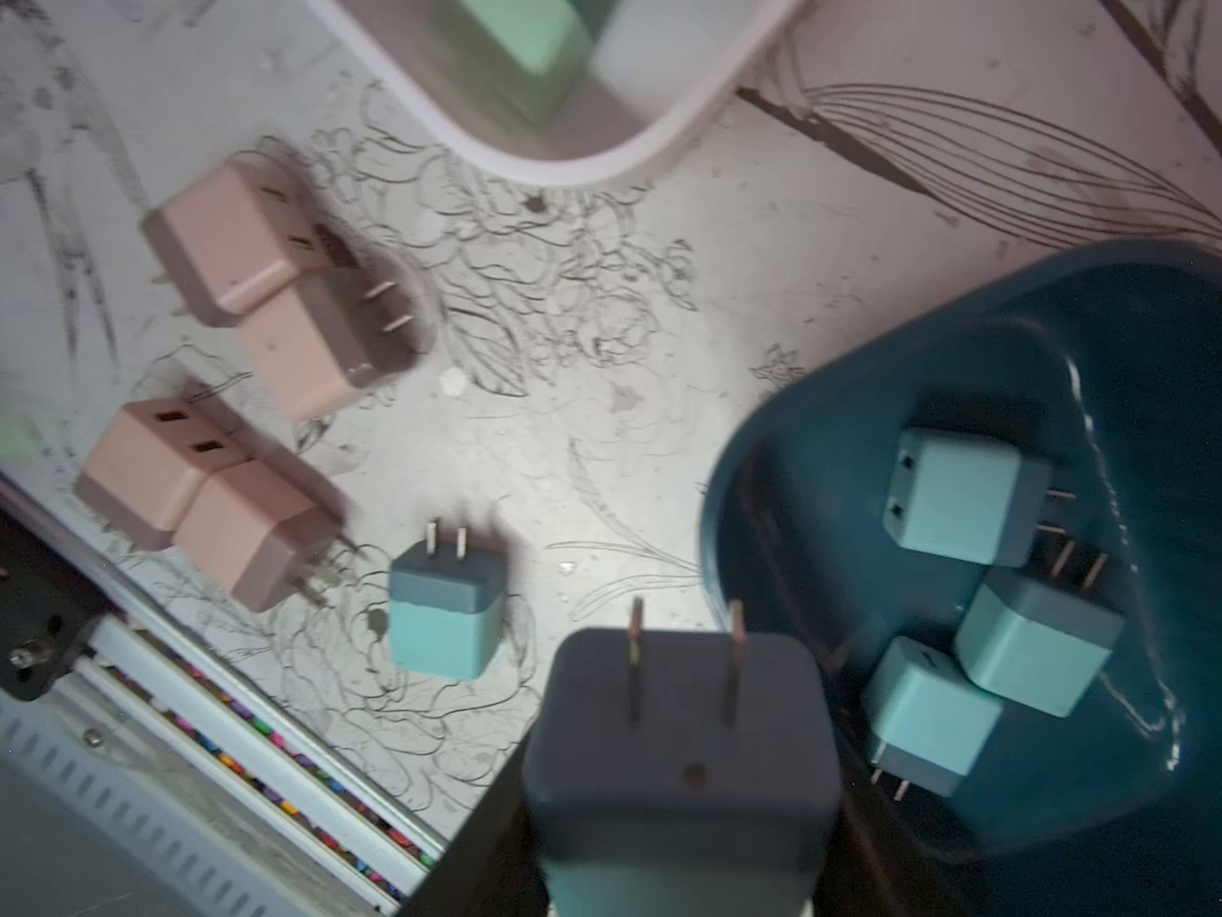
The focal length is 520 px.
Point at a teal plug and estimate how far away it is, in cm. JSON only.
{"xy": [683, 762], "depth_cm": 6.6}
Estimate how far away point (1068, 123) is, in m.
0.180
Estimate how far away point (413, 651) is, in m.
0.211
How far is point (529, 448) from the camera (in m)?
0.218
